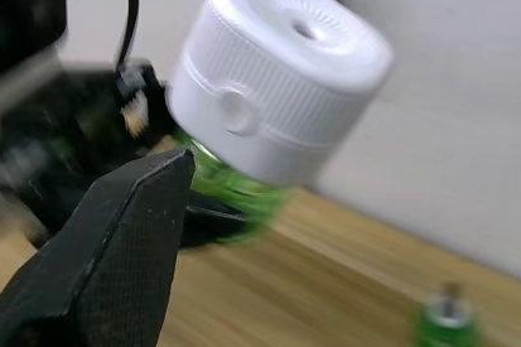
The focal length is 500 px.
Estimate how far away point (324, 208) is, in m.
0.439
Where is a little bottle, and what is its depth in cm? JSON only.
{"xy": [447, 337], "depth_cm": 30.5}
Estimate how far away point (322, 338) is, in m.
0.341
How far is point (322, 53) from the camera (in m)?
0.129
